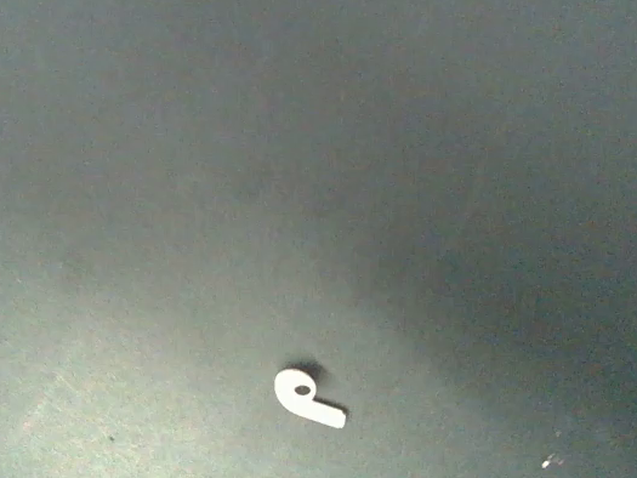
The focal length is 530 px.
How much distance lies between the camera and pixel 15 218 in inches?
9.28

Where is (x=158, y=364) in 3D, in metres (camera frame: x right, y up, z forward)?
(-0.070, -0.055, 0.225)

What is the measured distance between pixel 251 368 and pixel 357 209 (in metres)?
0.082

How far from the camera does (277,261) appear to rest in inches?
9.04

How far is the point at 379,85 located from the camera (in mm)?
237

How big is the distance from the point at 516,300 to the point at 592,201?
0.051m

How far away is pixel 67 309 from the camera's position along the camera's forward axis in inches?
9.04

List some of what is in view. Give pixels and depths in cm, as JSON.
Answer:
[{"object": "earbud", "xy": [307, 399], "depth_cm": 21.9}]

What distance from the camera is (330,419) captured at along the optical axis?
0.715 ft

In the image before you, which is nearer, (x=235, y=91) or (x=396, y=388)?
(x=396, y=388)

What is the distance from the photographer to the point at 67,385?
0.225m

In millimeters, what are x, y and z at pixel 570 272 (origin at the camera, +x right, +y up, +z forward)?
(100, -13, 224)

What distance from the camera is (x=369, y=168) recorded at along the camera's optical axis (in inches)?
9.19

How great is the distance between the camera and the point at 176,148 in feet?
0.782

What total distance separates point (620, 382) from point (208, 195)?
0.182m

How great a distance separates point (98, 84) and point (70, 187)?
0.053 meters

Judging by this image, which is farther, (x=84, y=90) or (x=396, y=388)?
(x=84, y=90)
